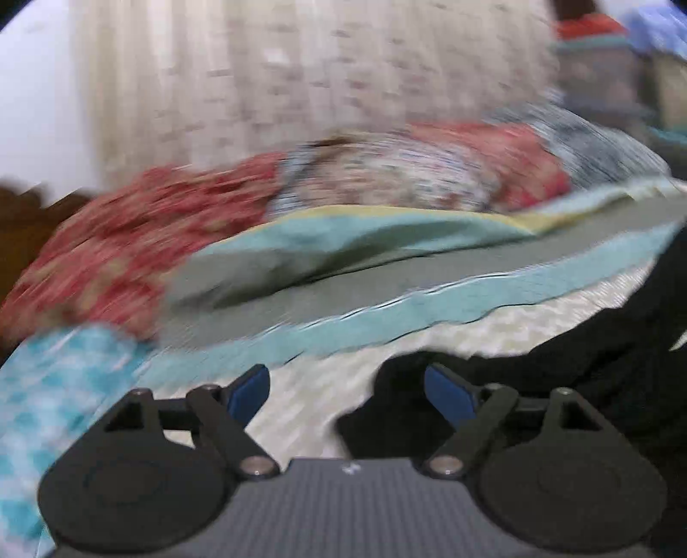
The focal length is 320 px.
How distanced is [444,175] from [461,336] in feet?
1.227

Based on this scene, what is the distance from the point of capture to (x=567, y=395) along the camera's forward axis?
3.23 inches

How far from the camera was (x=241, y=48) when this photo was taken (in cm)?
89.7

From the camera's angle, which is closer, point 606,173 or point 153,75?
point 606,173

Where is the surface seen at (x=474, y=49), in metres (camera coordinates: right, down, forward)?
(0.531, -1.068, 1.002)

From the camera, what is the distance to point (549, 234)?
1.717ft

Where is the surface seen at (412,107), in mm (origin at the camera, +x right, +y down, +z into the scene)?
(246, -761, 1118)

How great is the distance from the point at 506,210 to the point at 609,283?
0.292 m

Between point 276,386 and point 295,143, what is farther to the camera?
point 295,143

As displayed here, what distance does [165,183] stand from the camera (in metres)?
0.834

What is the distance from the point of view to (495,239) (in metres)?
0.537

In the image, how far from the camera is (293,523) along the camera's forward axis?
4.3 centimetres

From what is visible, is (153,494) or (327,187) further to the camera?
(327,187)

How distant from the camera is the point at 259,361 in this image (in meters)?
0.433

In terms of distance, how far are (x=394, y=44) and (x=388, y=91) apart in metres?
0.216

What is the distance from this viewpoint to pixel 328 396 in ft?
1.110

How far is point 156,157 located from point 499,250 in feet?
4.123

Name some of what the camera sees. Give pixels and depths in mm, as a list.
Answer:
- cream blanket (494, 326): 368 mm
